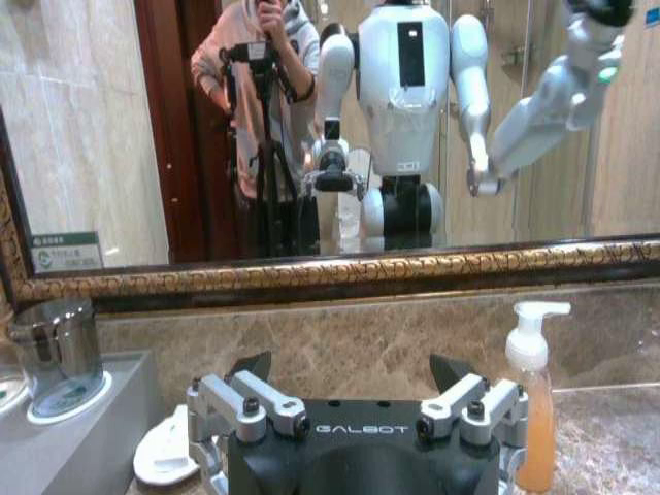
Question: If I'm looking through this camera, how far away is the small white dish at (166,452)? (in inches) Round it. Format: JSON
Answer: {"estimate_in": 13}

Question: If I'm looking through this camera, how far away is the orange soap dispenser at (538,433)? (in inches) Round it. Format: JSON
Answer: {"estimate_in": 11}

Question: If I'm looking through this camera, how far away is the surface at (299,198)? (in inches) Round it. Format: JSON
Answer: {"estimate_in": 46}

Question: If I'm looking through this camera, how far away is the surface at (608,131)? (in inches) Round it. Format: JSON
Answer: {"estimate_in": 62}

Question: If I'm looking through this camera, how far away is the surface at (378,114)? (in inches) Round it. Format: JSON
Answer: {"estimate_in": 31}

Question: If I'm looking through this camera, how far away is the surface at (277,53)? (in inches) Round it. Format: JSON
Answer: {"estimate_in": 40}

